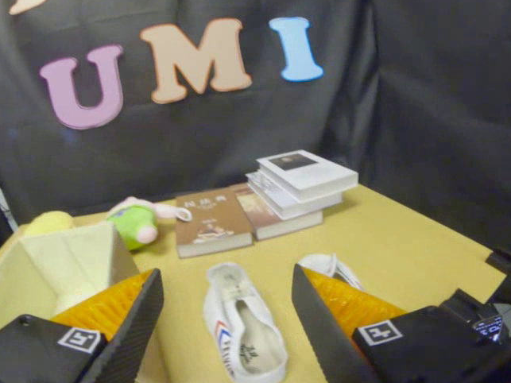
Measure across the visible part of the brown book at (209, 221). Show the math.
Real span ≈ 16.7 cm
Edges: (175, 228), (245, 215)
Span in the image = √((245 - 175)² + (228 - 215)²) = 71 px
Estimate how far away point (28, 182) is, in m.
0.82
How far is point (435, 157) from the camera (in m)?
0.81
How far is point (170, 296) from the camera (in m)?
0.41
